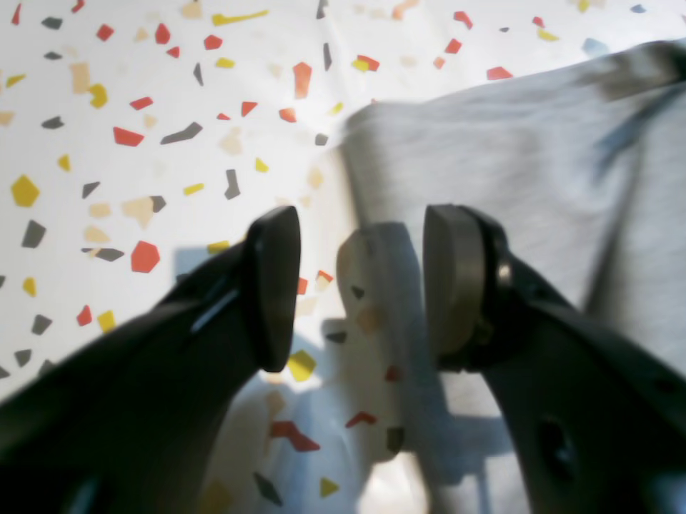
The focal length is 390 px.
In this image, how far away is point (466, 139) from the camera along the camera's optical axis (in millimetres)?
165

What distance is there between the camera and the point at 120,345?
0.211 feet

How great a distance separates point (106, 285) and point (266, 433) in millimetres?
92

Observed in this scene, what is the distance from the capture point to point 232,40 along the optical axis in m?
0.20

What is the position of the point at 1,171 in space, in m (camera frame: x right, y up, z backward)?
(-0.153, 0.038, -0.185)

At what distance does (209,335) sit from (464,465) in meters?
0.11

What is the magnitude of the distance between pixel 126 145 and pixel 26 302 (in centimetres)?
7.9

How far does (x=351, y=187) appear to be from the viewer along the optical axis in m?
0.18

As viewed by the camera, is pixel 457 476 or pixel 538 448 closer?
pixel 538 448

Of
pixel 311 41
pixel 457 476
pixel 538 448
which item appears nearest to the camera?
pixel 538 448

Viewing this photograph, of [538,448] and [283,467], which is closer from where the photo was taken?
[538,448]

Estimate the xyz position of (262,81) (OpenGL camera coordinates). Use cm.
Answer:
(-3.8, 8.5, -19.2)

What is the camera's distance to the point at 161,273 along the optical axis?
0.564ft

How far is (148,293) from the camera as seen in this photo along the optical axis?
170 millimetres

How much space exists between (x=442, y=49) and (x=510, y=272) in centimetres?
15.9

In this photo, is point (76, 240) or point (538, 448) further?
point (76, 240)

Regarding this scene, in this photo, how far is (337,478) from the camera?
15.2cm

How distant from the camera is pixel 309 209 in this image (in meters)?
0.18

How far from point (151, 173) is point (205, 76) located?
5.5 centimetres

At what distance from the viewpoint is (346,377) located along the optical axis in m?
0.16

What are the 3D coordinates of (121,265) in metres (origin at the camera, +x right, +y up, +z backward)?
(-0.094, -0.004, -0.173)

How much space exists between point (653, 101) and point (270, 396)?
22.3cm

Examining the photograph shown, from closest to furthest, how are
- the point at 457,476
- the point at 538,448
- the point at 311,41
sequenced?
the point at 538,448
the point at 457,476
the point at 311,41
